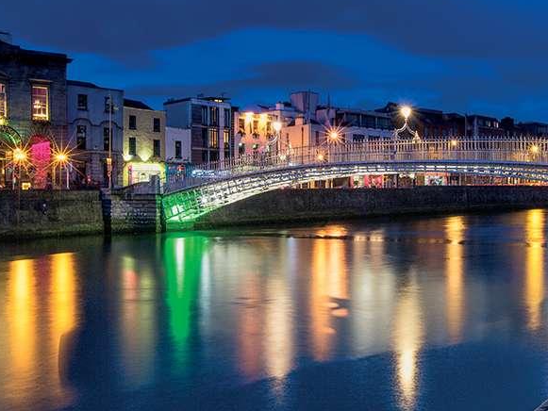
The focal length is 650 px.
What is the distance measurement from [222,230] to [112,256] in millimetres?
12718

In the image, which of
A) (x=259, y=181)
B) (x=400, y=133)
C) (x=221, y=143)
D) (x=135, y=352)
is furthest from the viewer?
(x=400, y=133)

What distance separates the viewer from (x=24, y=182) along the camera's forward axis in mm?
37788

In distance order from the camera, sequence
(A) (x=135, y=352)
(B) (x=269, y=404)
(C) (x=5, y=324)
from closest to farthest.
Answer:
(B) (x=269, y=404)
(A) (x=135, y=352)
(C) (x=5, y=324)

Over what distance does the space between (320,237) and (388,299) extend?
17.4m

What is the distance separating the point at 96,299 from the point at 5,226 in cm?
1543

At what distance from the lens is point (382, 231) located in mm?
35989

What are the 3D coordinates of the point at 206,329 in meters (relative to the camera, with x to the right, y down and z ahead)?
(-1.29, 2.39, 12.75)

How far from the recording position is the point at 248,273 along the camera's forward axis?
2049 cm

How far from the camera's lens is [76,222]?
32.4m

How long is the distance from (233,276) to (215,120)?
37846mm

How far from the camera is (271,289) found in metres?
17.4

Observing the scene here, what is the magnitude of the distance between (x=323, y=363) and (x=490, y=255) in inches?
628

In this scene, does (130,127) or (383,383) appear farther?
(130,127)

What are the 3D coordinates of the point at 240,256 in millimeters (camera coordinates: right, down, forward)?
(-1232, 1971, 25235)

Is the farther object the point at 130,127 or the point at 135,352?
the point at 130,127

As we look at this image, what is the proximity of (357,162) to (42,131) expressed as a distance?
19.9 m

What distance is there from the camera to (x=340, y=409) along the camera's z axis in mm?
7640

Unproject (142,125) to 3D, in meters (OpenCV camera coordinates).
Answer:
(-9.11, -5.60, 46.82)

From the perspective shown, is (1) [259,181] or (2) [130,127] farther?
(2) [130,127]

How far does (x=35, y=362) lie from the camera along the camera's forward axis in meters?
10.4

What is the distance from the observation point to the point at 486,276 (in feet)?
61.3

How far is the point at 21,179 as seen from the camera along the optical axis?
37.6m
